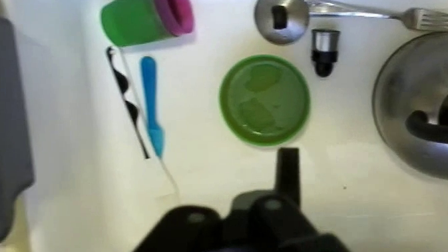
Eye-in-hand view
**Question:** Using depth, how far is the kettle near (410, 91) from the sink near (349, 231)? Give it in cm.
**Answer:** 23.4 centimeters

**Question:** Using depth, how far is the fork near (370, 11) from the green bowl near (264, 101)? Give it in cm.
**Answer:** 18.1 centimeters

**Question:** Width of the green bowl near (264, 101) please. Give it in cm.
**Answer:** 11.9 centimeters

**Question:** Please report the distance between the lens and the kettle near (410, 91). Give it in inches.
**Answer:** 22.9 inches

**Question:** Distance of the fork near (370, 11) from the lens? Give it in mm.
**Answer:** 637 millimeters

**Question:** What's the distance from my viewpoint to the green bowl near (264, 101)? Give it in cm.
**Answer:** 64.3 centimeters

